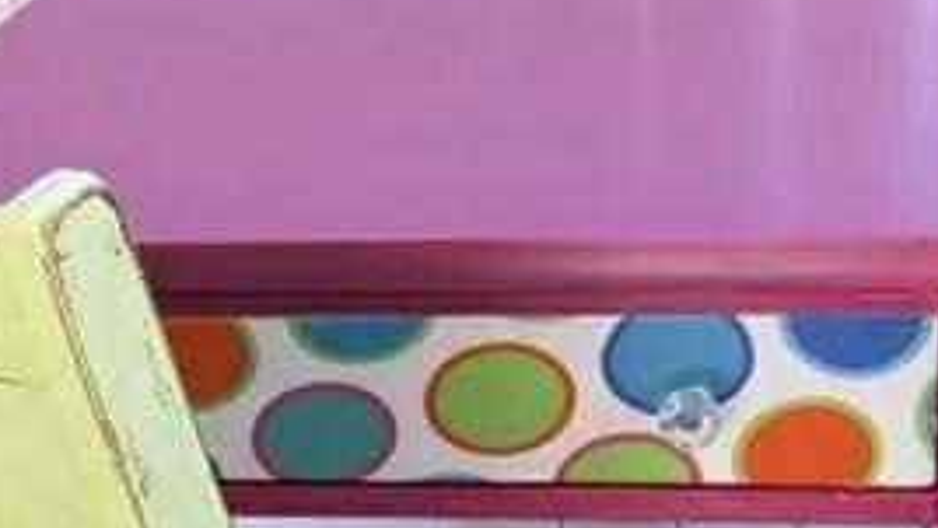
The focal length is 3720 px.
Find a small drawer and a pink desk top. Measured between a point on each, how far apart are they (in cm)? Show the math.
Small drawer: pixel (568, 400), depth ≈ 199.1 cm
Pink desk top: pixel (799, 120), depth ≈ 205.2 cm
Offset across the image ≈ 20.6 cm
Depth offset = 205.2 - 199.1 = 6.1 cm
Total distance = √(offset across the image² + depth offset²) = √(20.6² + 6.1²) = 21.5 cm
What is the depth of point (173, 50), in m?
2.234
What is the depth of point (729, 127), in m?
2.053
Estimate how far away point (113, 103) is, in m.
2.167
